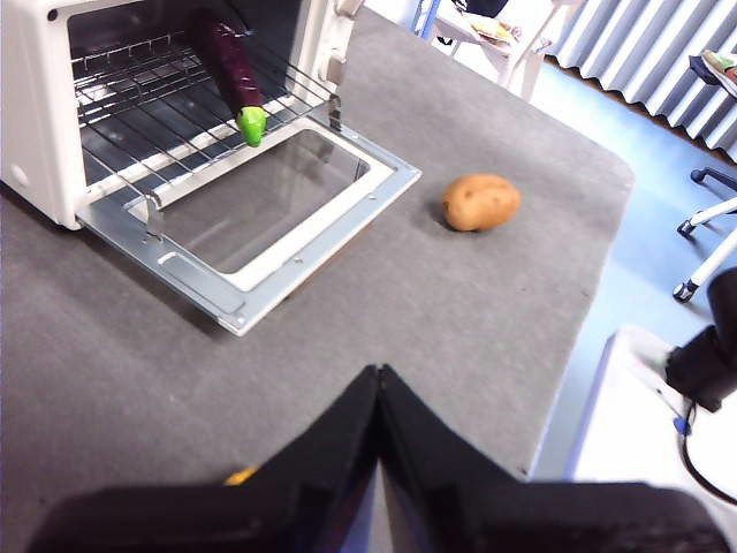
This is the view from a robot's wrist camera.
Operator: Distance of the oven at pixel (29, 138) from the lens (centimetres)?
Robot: 34.9 cm
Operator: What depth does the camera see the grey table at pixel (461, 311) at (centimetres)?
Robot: 51.0 cm
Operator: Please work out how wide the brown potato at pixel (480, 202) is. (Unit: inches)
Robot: 2.4 in
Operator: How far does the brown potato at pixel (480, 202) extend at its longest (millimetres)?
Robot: 88 mm
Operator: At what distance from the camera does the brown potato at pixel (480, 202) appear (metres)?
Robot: 0.558 m
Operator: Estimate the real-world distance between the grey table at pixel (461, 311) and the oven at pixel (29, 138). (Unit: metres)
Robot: 0.374 m
